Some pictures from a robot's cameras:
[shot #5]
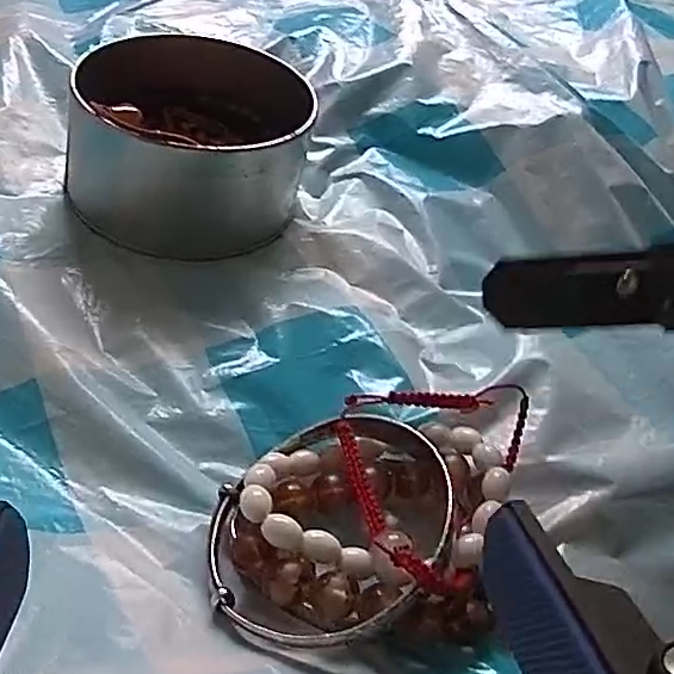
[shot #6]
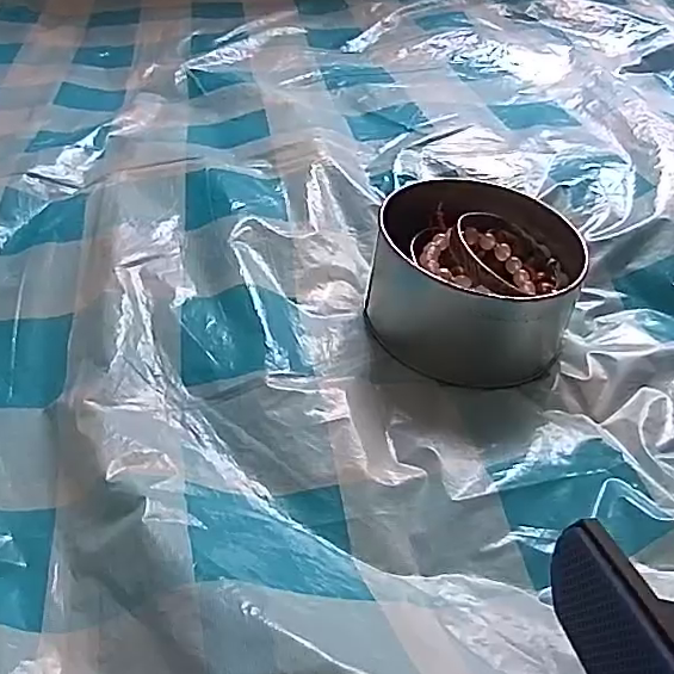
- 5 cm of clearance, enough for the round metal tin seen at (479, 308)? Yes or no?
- no
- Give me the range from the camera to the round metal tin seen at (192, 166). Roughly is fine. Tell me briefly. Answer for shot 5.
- I'd estimate 25 cm.
